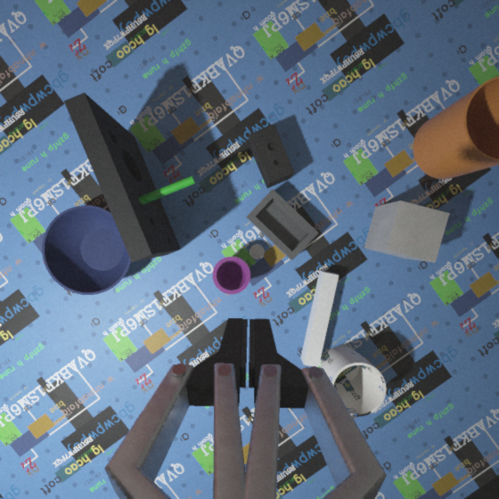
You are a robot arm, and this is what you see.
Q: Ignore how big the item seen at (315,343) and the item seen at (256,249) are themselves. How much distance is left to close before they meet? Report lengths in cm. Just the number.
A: 8.1
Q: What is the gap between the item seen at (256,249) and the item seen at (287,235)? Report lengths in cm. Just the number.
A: 1.3
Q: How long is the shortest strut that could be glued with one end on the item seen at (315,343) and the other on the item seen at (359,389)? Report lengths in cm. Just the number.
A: 0.7
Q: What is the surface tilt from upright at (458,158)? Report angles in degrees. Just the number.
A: 1
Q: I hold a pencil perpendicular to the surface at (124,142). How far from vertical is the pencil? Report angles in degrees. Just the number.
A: 90
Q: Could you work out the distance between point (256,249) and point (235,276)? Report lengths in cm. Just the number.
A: 4.6
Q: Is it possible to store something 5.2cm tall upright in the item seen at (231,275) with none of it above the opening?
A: no
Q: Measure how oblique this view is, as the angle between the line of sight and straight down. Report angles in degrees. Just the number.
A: 3
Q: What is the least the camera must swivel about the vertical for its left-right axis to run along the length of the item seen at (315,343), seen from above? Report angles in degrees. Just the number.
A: 79
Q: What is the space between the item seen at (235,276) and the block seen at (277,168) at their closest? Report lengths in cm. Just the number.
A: 9.9
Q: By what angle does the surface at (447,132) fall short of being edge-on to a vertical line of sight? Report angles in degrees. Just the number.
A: 1
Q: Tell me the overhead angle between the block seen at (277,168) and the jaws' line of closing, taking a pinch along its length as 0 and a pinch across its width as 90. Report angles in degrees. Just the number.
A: 66
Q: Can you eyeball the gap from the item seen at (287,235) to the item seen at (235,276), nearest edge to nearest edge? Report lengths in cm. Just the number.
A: 4.4
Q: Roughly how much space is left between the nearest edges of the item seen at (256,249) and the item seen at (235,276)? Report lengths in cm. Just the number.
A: 1.5
